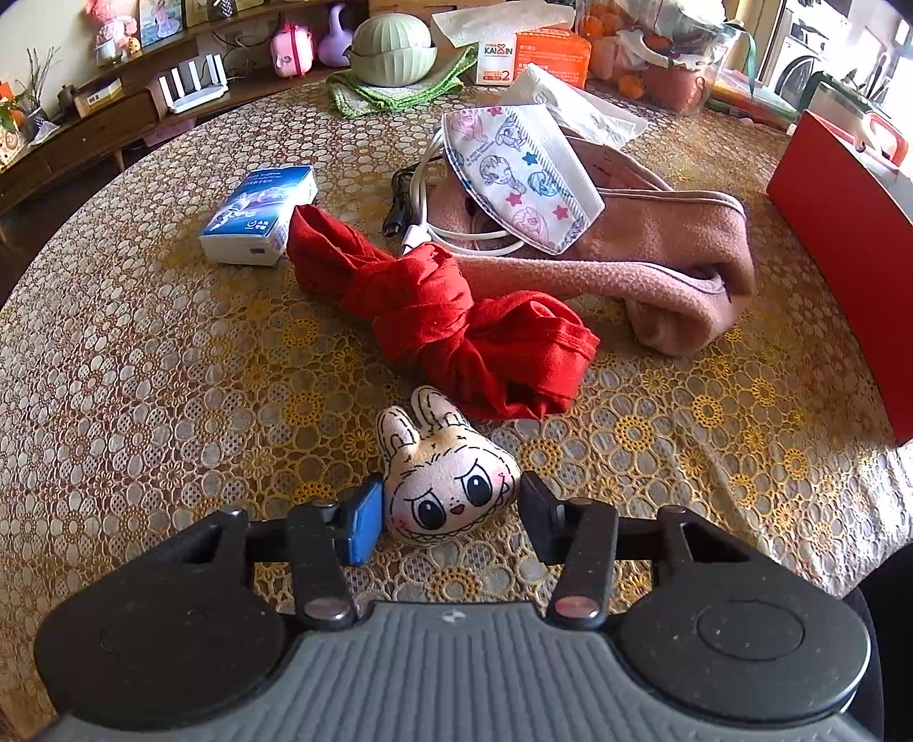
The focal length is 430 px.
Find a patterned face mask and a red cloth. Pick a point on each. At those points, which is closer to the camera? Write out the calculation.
Patterned face mask: at (508, 156), depth ~ 22.9 cm
Red cloth: at (512, 357), depth ~ 15.7 cm
Depths: 15.7 < 22.9
Closer to the camera: red cloth
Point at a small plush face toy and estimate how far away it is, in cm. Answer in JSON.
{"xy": [448, 478], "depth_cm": 13.2}
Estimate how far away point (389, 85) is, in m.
0.36
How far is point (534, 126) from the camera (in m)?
0.23
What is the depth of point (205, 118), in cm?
133.9
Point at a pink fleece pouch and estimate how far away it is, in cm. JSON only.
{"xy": [667, 251], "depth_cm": 21.0}
